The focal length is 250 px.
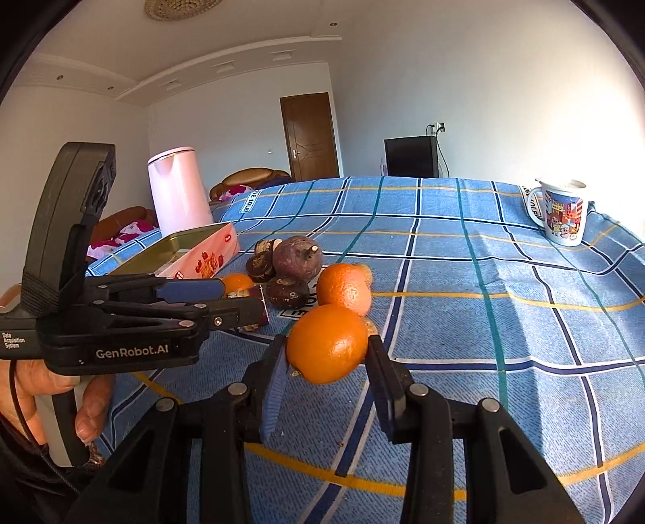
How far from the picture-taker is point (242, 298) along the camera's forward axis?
150 mm

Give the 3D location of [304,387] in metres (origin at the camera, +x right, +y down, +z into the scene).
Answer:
(-0.012, 0.066, 0.138)

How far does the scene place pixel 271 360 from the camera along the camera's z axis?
9.4 centimetres

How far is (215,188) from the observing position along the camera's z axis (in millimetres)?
3545

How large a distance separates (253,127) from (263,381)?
4601 mm

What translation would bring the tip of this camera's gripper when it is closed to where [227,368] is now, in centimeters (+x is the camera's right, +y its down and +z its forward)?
(-7.0, 2.8, 2.8)

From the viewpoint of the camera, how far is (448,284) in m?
0.209

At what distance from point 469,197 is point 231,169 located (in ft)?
14.256

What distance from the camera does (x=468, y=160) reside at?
1.254m

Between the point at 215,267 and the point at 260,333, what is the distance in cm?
16.1

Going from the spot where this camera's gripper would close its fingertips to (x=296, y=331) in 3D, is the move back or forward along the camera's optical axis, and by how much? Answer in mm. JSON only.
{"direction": "back", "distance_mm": 22}

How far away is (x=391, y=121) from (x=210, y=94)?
3345mm

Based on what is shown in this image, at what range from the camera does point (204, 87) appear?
303.3 centimetres

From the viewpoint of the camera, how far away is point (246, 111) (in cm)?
346.2

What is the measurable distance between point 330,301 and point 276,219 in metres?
0.367

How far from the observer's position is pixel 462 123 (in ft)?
3.849

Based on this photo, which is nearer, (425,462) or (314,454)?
(425,462)

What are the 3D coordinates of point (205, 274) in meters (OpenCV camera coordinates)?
(-0.150, -0.004, 0.284)

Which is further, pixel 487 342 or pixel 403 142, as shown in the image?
pixel 403 142

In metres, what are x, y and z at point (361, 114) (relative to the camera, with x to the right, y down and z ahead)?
(0.475, -2.142, 2.726)

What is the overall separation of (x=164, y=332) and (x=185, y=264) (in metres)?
0.192

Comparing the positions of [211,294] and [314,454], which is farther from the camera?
[211,294]

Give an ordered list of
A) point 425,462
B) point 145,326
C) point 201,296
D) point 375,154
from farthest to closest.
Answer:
1. point 375,154
2. point 201,296
3. point 145,326
4. point 425,462

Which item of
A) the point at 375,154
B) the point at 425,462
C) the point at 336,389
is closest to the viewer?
the point at 425,462

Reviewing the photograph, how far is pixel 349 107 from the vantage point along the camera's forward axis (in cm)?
304.1

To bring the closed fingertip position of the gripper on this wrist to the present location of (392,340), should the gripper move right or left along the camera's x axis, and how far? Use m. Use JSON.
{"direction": "right", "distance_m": 0.046}

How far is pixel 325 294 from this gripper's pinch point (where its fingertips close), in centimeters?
4.7
